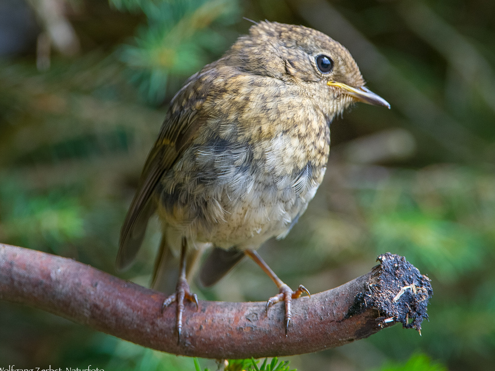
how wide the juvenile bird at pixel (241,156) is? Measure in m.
0.057 meters

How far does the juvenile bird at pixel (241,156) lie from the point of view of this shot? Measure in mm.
315 millimeters

